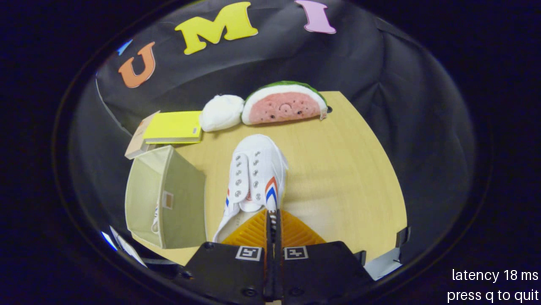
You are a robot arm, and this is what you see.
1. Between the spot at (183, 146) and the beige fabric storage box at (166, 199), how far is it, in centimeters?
35.2 cm.
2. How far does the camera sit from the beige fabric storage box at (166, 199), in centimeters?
19.4 cm.
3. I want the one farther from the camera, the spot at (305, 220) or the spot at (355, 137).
The spot at (355, 137).
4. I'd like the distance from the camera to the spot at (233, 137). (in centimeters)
46.5 cm.
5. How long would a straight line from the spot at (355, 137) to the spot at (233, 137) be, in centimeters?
43.2 cm.
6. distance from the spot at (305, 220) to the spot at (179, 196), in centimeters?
29.4 cm.
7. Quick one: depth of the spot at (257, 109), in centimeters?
40.4 cm.
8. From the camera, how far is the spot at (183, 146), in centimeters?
47.0 cm.
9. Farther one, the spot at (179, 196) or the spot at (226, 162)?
The spot at (226, 162).
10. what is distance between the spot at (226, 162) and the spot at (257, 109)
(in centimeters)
21.3 cm.
